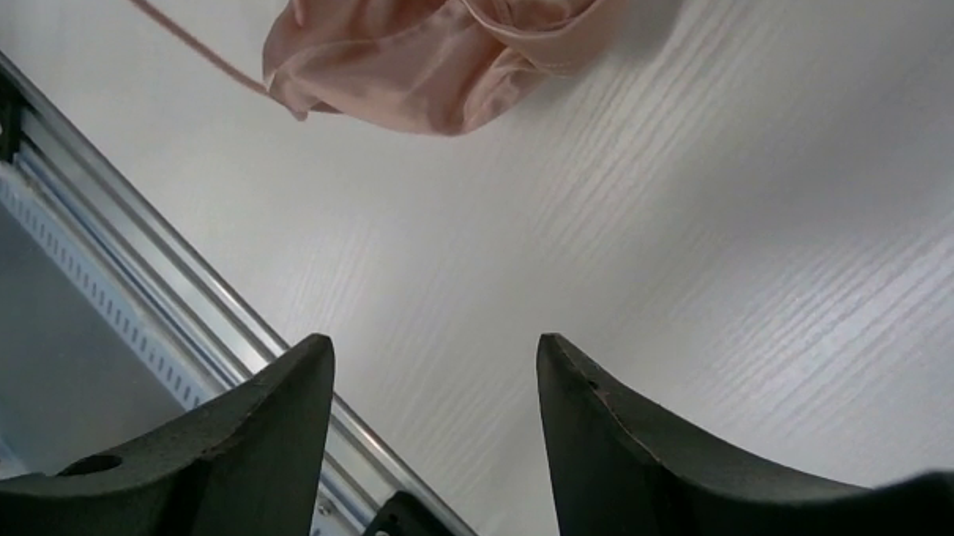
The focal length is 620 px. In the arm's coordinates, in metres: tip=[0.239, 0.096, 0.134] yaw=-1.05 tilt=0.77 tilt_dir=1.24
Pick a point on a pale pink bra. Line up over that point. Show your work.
Pale pink bra: at (398, 59)
Where the gripper would land: (602, 229)
Offset right in the picture ≈ -0.067 m
Offset up in the picture ≈ 0.065 m
Picture right, in the arm's axes = (cos(yaw), sin(yaw)) = (cos(-1.05), sin(-1.05)) = (0.498, -0.867)
Picture up, in the arm's axes = (-sin(yaw), cos(yaw)) = (0.867, 0.498)
Move = offset right × picture right + offset up × picture up = -0.067 × (0.498, -0.867) + 0.065 × (0.867, 0.498) = (0.023, 0.090) m
Goal = tip + move = (0.239, 0.096) + (0.023, 0.090) = (0.262, 0.186) m
Length of the move = √(0.023² + 0.090²) = 0.093 m
Lined up before moving (within 0.02 m)? 0.093 ≥ 0.02, so no
